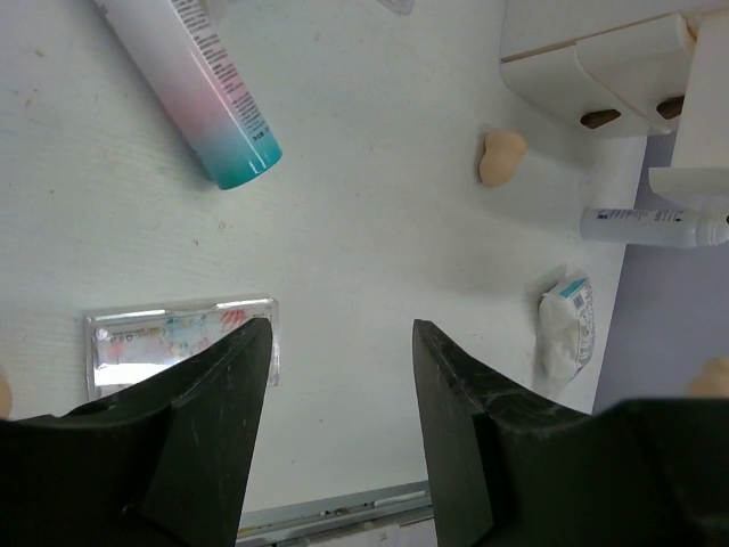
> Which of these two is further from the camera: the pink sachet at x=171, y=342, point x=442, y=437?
pink sachet at x=171, y=342
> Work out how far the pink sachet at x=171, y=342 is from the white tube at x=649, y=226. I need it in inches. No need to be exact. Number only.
21
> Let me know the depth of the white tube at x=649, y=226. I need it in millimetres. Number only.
530
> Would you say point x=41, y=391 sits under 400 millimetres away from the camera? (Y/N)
Y.
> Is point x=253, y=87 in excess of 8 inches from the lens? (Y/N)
Y.
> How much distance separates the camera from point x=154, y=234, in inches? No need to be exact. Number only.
10
